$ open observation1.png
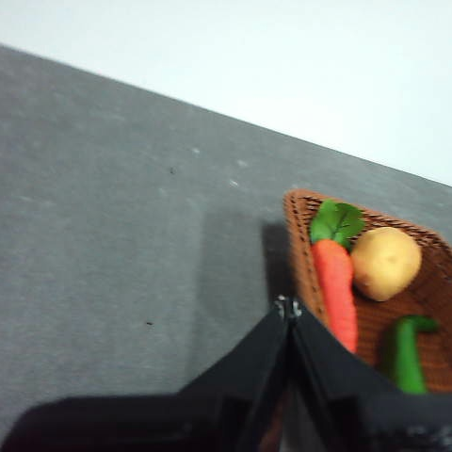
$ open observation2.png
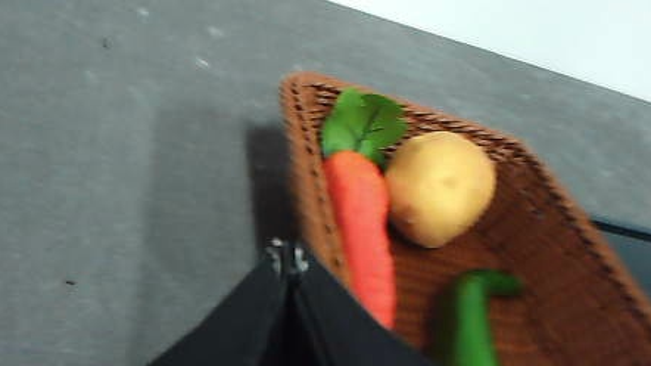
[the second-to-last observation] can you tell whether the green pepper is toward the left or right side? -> right
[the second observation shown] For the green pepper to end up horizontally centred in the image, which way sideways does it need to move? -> left
